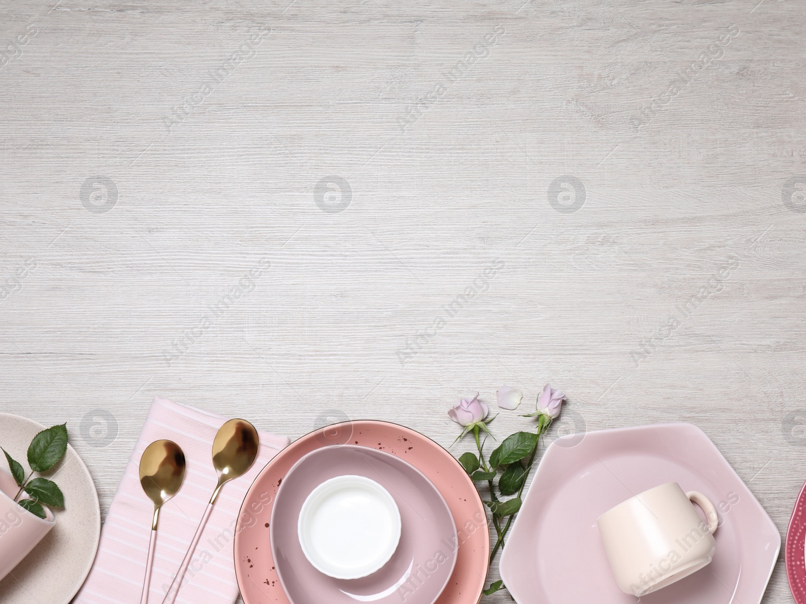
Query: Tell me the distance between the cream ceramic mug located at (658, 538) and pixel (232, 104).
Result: approx. 687 mm
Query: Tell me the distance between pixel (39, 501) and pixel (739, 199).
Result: approx. 853 mm
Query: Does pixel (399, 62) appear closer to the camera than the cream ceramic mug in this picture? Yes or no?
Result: no
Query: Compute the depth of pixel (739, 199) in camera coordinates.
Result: approx. 813 mm
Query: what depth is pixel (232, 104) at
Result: approx. 824 mm
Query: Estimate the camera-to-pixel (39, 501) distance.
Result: approx. 687 mm
